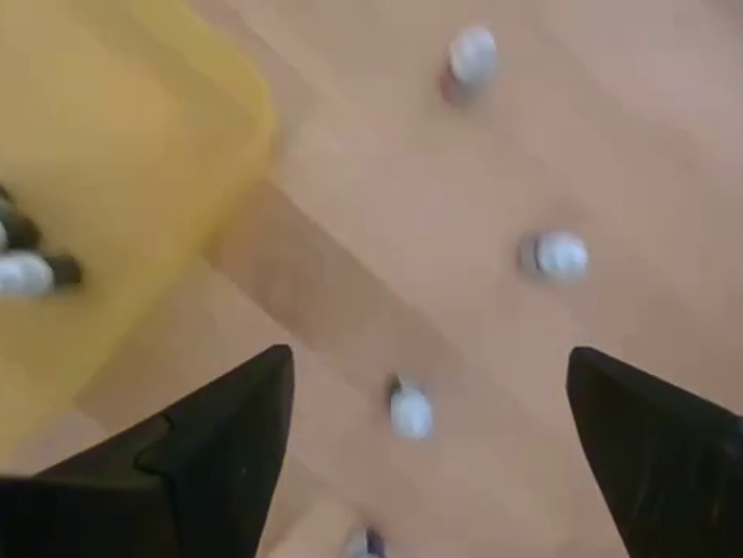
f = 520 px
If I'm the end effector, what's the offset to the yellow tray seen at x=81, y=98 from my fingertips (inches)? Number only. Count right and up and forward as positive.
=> -6.0, 2.1, 6.1
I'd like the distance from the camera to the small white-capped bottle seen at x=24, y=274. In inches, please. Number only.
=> 7.9
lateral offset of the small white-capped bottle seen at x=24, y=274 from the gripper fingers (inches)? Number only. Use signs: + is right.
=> -6.0
